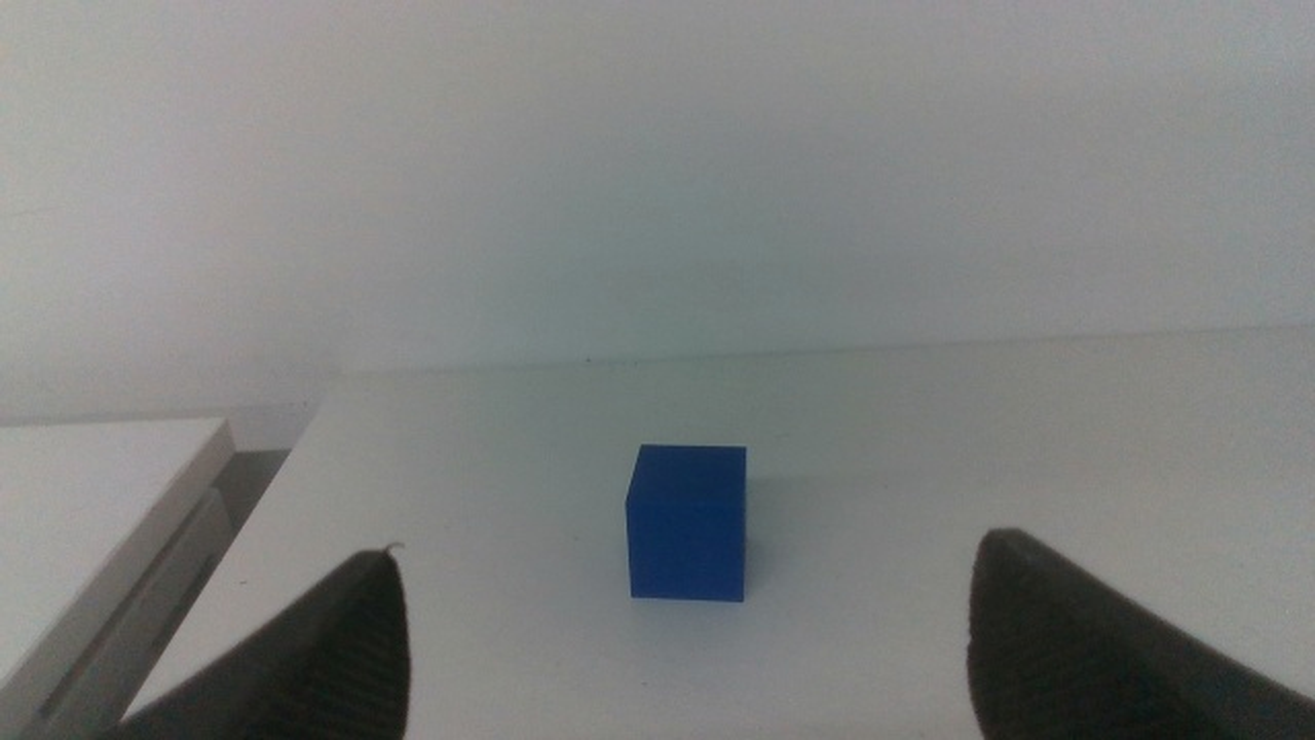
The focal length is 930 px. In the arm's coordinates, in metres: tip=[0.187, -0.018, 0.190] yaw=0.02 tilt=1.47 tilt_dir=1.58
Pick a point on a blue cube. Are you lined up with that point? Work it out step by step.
Blue cube: pixel (689, 523)
Spot straight below the gripper: below the image
Gap right in the image ≈ 0.011 m
Gap up in the image ≈ 0.232 m
Image right, in the arm's axes = (cos(yaw), sin(yaw)) = (cos(0.02), sin(0.02)) = (1.000, 0.020)
Image up, in the arm's axes = (-sin(yaw), cos(yaw)) = (-0.020, 1.000)
Move = gap right × image right + gap up × image up = 0.011 × (1.000, 0.020) + 0.232 × (-0.020, 1.000) = (0.006, 0.232) m
Target = tip + move = (0.187, -0.018) + (0.006, 0.232) = (0.193, 0.214) m
Distance to move = √(0.006² + 0.232²) = 0.232 m
Lined up (within 0.02 m)? 0.232 ≥ 0.02, so no
